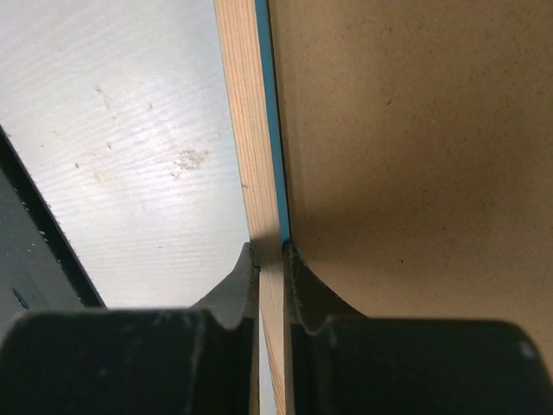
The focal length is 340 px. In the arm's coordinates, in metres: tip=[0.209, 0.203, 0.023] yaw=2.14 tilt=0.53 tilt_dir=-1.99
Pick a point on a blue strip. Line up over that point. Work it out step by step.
Blue strip: pixel (265, 49)
Going straight down, the gripper lands at: (283, 236)
Error right in the picture ≈ -0.003 m
Error up in the picture ≈ 0.080 m
Picture right, in the arm's axes = (cos(yaw), sin(yaw)) = (cos(2.14), sin(2.14)) = (-0.539, 0.842)
Picture up, in the arm's axes = (-sin(yaw), cos(yaw)) = (-0.842, -0.539)
Move = error right · picture right + error up · picture up = -0.003 · (-0.539, 0.842) + 0.080 · (-0.842, -0.539) = (-0.066, -0.046) m
Goal = tip + move = (0.209, 0.203) + (-0.066, -0.046) = (0.143, 0.157) m
Length of the move = √((-0.066)² + (-0.046)²) = 0.080 m
Already lined up (within 0.02 m)? 0.080 ≥ 0.02, so no
